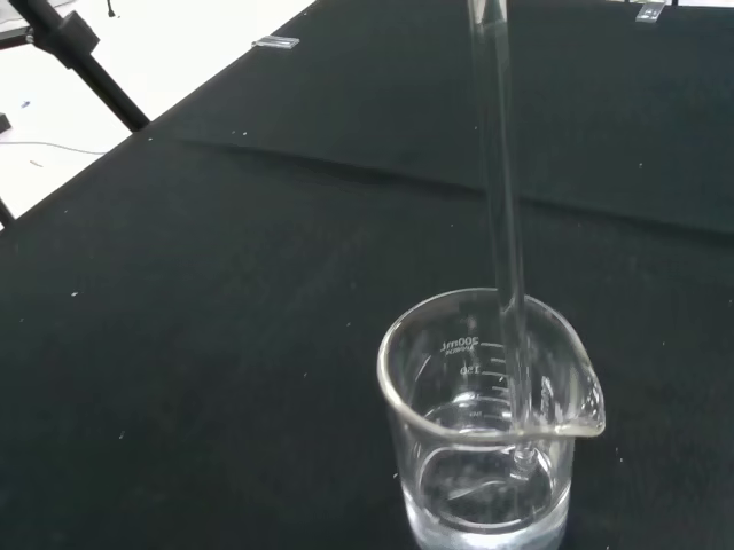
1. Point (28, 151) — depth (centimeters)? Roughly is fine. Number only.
209
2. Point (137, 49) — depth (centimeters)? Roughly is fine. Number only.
257
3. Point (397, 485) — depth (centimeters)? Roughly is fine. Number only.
31
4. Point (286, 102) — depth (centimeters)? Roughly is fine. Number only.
59
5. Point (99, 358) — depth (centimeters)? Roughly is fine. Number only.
39
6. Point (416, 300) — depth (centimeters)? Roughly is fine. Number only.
39
